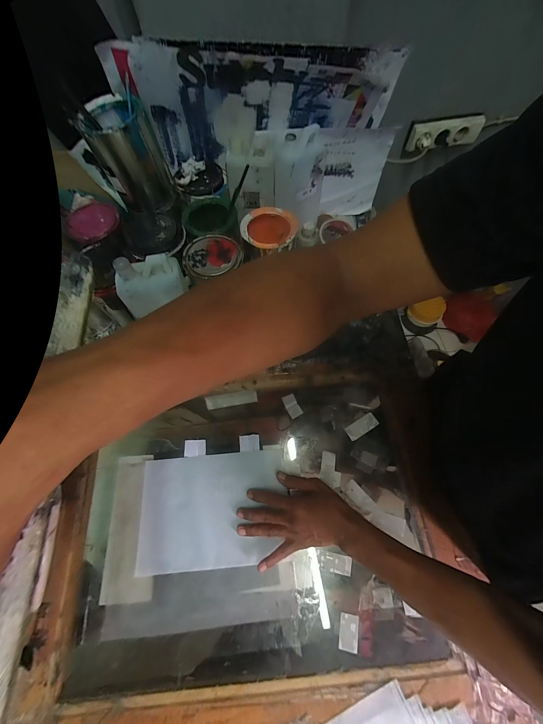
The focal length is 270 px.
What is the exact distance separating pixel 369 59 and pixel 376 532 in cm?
75.7

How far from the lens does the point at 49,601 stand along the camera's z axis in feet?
1.383

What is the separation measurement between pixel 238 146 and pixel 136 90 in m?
0.178

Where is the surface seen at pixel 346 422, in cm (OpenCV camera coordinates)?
(14.3, 11.5, 51.9)

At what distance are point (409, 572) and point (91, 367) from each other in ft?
1.401

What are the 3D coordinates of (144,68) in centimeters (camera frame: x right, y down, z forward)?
(-19.8, -45.8, 42.6)

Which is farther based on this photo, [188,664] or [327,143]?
[327,143]

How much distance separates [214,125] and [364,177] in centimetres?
36.2

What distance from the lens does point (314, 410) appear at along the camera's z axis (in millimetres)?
528

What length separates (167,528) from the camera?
45.3 centimetres

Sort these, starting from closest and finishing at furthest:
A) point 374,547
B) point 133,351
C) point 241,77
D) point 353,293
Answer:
point 133,351 → point 353,293 → point 374,547 → point 241,77

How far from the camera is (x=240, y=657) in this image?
1.279ft

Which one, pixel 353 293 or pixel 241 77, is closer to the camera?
pixel 353 293

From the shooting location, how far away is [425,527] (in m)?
0.447

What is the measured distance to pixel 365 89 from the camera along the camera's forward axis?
479 millimetres

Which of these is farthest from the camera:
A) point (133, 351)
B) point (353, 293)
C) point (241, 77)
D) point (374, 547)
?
point (241, 77)

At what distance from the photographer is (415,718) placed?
353mm

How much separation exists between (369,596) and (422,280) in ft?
1.541

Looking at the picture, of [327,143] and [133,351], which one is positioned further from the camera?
[327,143]

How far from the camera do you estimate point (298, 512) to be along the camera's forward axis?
408 millimetres

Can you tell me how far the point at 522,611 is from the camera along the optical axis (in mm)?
290

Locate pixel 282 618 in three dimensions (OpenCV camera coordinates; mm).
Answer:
(16, 378, 403)

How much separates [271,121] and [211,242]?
269 millimetres
